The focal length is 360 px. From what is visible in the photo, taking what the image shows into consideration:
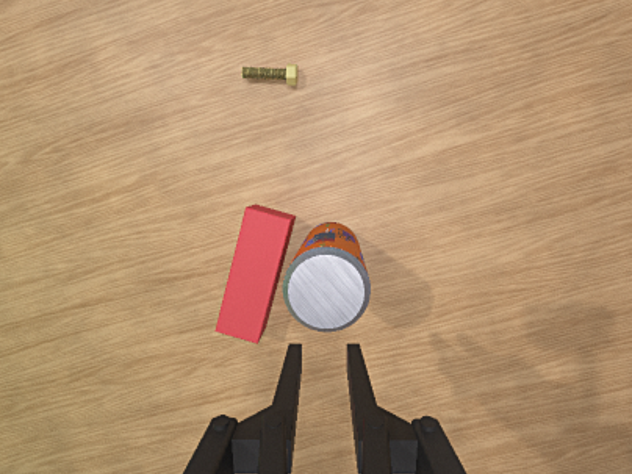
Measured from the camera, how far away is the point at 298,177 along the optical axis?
13.13 inches

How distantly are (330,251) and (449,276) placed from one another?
179 mm

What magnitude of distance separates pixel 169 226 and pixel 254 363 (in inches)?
6.38

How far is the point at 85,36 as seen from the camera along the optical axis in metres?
0.33

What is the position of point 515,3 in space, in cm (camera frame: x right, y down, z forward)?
(17.0, -19.8, 29.8)

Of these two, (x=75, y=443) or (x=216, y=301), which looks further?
(x=75, y=443)

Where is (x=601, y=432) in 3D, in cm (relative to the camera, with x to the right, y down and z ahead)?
(28.1, 19.3, 35.3)

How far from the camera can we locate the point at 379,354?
1.166ft

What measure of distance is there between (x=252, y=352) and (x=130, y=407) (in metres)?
0.15

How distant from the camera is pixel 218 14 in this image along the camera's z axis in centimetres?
31.5

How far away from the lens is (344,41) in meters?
0.31

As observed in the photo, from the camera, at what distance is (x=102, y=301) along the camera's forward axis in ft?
1.20

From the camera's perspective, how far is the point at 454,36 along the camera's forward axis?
0.30 m

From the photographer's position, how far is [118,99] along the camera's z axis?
333mm

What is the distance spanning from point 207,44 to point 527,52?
0.928ft

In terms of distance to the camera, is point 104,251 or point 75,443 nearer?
point 104,251
